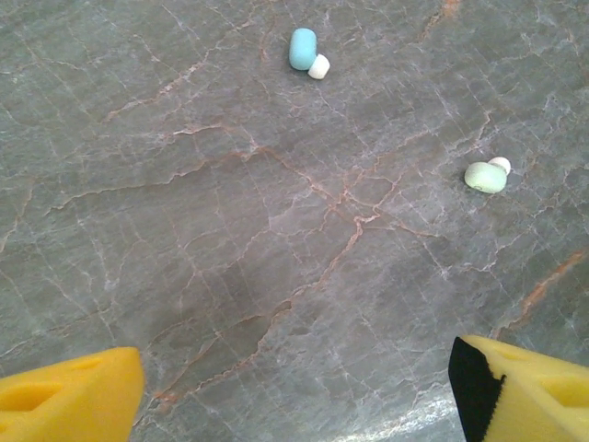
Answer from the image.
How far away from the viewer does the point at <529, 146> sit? 21.4 centimetres
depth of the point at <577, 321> 20.0 centimetres
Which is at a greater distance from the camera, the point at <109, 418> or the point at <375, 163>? the point at <375, 163>
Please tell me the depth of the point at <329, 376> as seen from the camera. 17.4 centimetres
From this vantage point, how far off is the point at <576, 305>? 20.1 centimetres
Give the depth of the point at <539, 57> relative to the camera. 22.7 centimetres
